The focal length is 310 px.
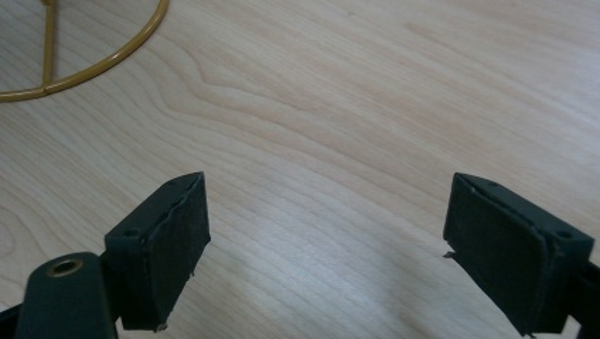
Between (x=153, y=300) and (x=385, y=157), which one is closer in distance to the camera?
(x=153, y=300)

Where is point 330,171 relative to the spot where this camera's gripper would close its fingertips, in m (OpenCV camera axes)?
(0.006, -0.005, 0.032)

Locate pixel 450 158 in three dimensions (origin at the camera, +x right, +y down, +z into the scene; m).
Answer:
(0.072, -0.005, 0.146)

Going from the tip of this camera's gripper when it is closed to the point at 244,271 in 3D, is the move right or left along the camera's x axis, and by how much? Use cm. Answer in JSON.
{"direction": "left", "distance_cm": 3.1}

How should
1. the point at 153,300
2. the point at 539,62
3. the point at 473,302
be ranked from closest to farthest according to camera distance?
the point at 153,300, the point at 473,302, the point at 539,62

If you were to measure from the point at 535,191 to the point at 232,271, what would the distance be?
0.449 feet

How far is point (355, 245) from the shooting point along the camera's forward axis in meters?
0.128

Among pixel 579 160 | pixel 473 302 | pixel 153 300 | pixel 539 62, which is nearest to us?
pixel 153 300

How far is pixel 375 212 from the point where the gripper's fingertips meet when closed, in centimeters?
3.5

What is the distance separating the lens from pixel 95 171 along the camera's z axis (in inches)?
5.80

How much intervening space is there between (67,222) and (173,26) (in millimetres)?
134

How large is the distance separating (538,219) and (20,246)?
0.606 feet

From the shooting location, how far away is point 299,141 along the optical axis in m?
0.153

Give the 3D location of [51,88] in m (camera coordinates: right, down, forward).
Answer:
(-0.138, -0.045, 0.169)

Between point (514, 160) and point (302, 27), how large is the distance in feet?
0.459

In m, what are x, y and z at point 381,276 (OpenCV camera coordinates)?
(0.032, 0.042, 0.122)

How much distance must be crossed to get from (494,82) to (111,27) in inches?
9.26

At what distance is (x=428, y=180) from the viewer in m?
0.141

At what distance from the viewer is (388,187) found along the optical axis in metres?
0.140

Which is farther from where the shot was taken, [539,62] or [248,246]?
[539,62]

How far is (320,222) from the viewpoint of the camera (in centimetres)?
13.3

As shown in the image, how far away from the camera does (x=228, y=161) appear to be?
0.148 metres

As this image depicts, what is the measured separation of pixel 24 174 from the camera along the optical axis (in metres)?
0.148

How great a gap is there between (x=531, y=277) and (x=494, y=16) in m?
0.190

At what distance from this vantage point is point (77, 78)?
172mm

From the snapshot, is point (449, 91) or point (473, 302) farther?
point (449, 91)

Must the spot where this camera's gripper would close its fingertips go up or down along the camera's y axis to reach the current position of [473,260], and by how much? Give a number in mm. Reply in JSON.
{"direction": "down", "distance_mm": 19}
